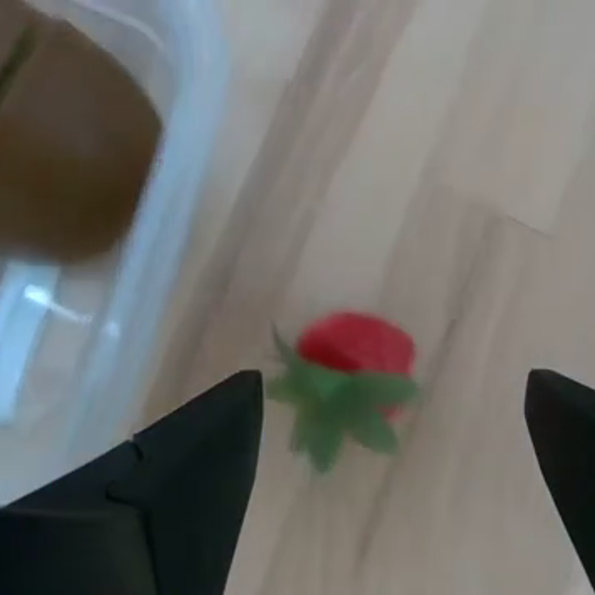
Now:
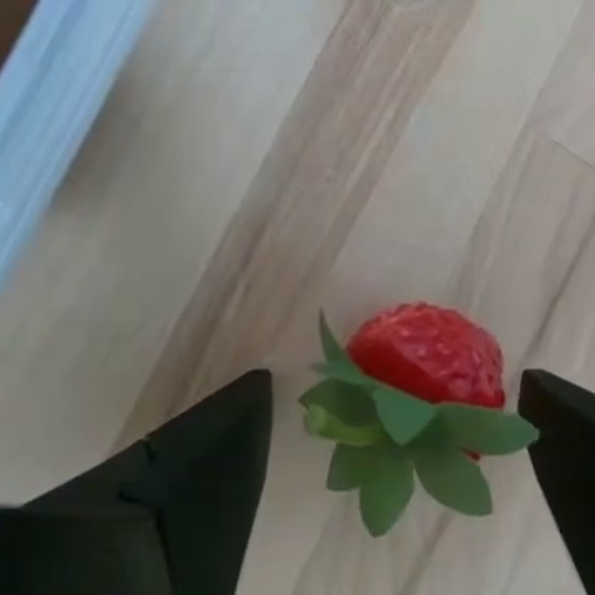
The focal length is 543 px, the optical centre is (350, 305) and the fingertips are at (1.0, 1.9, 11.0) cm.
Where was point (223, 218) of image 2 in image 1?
[207, 252]
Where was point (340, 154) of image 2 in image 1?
[290, 195]
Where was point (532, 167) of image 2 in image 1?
[430, 206]
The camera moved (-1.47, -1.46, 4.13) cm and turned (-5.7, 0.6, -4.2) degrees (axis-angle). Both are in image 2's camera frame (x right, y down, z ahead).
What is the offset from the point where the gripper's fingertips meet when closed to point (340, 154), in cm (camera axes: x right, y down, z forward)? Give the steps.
Same point in image 1: (290, 195)
Lens distortion: small
Corrected for the turn = (290, 195) rotated by (5.7, -0.6, 4.2) degrees = (293, 133)
Shift in x = 293 - 340 = -47 px
Pixels from centre = 293 - 350 = -57 px
Depth = (focal length · move right - pixels from centre · move ahead) / shift = (543 · (-1.47) - (-57) · 4.13) / (-47) = (-798.21 - (-235.41)) / (-47) = -562.8 / (-47) = 12.0 cm
Right of the camera = (x - centre x) · depth / focal length = (340 - 350) · 12.0 / 543 = -0.2 cm
Down from the camera = (y - centre y) · depth / focal length = (154 - 305) · 12.0 / 543 = -3.3 cm
From the fingertips = (right, down, depth) - fingertips = (-0.2, -3.3, 12.0) - (1.0, 1.9, 11.0) = (-1.2, -5.2, 1.0) cm
Between the fingers? no
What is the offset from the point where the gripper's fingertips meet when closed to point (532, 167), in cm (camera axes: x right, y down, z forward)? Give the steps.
Same point in image 1: (430, 206)
Lens distortion: small
Corrected for the turn = (430, 206) rotated by (5.7, -0.6, 4.2) degrees = (435, 155)
Shift in x = 435 - 532 = -97 px
Pixels from centre = 435 - 350 = 85 px
Depth = (focal length · move right - pixels from centre · move ahead) / shift = (543 · (-1.47) - 85 · 4.13) / (-97) = (-798.21 - 351.05) / (-97) = -1149.26 / (-97) = 11.8 cm
Right of the camera = (x - centre x) · depth / focal length = (532 - 350) · 11.8 / 543 = 4.0 cm
Down from the camera = (y - centre y) · depth / focal length = (167 - 305) · 11.8 / 543 = -3.0 cm
From the fingertips = (right, down, depth) - fingertips = (4.0, -3.0, 11.8) - (1.0, 1.9, 11.0) = (3.0, -4.9, 0.8) cm
Between the fingers? no
